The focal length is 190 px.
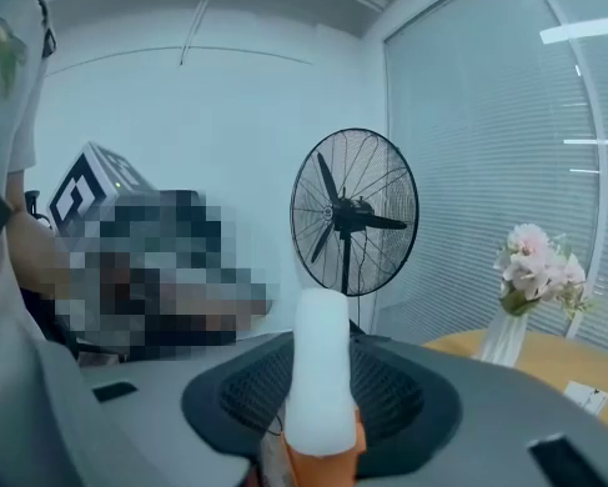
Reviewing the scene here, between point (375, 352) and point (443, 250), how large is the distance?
948mm

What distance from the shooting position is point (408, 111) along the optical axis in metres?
0.872

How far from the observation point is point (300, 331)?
105 mm

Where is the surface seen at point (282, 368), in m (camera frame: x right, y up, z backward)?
(-0.012, -0.065, -0.087)

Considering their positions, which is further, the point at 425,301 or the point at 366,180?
the point at 425,301

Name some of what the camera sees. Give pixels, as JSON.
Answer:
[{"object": "orange box", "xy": [321, 480]}]

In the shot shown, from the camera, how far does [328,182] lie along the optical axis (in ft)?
2.899

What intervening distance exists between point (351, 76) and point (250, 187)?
1167 mm

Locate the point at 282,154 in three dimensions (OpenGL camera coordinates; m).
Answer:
(-0.142, 0.574, -1.144)

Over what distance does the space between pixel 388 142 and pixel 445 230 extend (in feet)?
1.675

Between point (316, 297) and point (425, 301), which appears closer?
point (316, 297)

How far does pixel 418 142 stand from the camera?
85.0 centimetres

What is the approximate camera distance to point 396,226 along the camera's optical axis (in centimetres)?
61.4

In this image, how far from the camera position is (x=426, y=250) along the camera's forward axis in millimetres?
872

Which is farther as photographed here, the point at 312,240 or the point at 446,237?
the point at 312,240

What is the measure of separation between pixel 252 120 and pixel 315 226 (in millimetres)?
780

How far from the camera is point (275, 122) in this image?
1086mm

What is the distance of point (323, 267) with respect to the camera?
3.298ft
